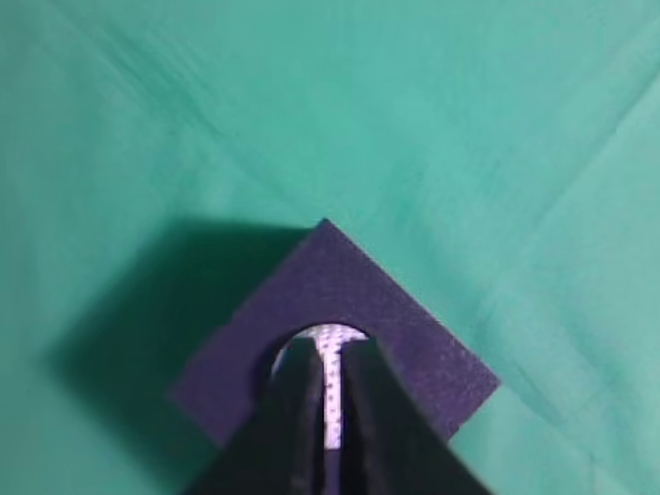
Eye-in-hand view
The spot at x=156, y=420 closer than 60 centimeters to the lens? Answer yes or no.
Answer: Yes.
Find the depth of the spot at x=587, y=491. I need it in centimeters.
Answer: Approximately 34.6 centimeters.
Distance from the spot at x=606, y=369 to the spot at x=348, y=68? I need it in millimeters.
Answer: The distance is about 190 millimeters.
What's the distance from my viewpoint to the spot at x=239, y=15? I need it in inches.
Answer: 14.8 inches from the camera.
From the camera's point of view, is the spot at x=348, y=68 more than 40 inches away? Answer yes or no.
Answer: No.
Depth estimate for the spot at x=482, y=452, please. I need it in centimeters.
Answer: Maybe 35.2 centimeters.
